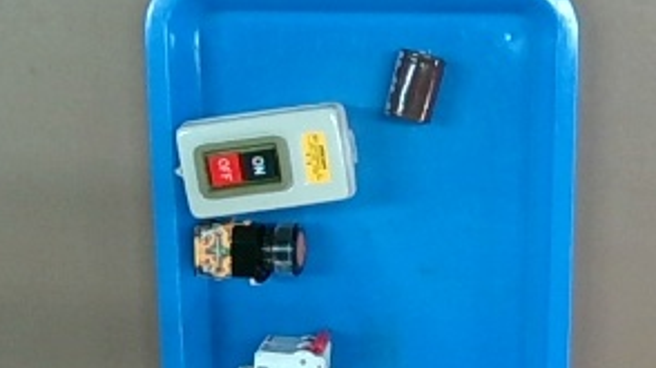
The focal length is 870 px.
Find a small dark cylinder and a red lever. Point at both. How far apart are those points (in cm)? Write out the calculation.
Small dark cylinder: at (418, 85), depth ≈ 53.6 cm
Red lever: at (322, 344), depth ≈ 57.0 cm
Gap across the image ≈ 17.7 cm
Depth gap = 57.0 - 53.6 = 3.4 cm
Straight-line distance = sqrt(gap across the image^2 + depth gap^2) = sqrt(17.7^2 + 3.4^2) = 18.0 cm
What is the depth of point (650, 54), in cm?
55.7
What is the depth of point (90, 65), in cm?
55.2
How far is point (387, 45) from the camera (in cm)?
55.3
